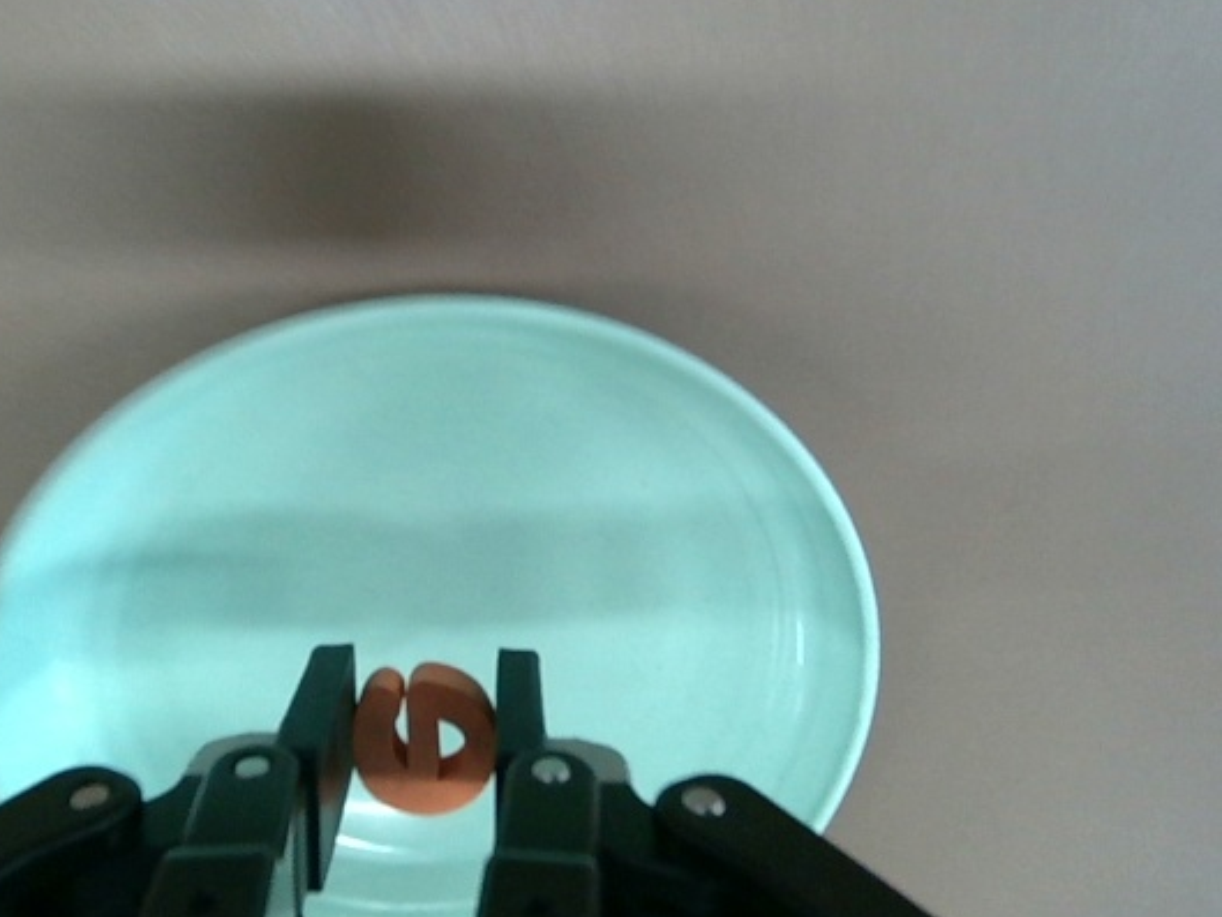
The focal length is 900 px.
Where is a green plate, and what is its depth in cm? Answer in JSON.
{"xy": [453, 479], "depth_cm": 20.2}
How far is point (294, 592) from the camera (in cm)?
20.6
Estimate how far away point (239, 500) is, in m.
0.197
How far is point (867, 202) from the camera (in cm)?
19.4
